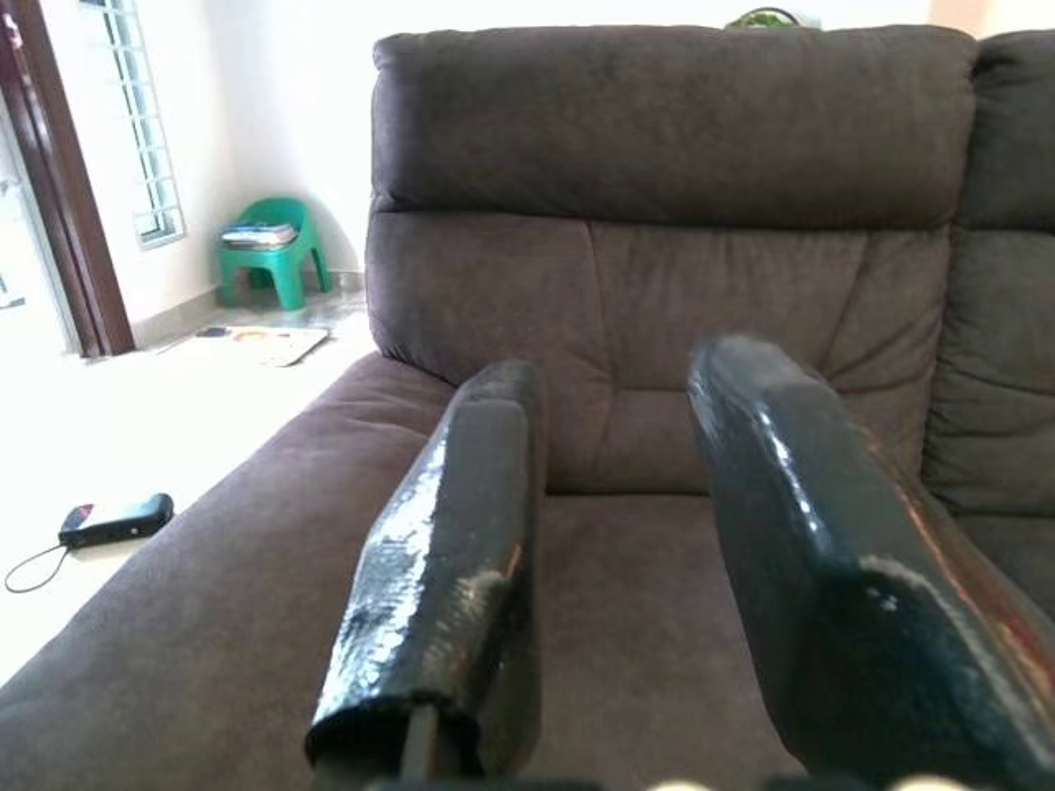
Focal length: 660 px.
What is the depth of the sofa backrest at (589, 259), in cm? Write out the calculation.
True size ≈ 69.1 cm
Opposite edges: (366, 259), (947, 259)
Apparent size = 947 − 366 = 581 px
Distance from the camera = focal length × true size / apparent size = 660 × 69.1 / 581 = 78.5 cm
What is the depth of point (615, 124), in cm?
72.6
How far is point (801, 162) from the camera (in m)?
0.726
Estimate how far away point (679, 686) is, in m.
0.507
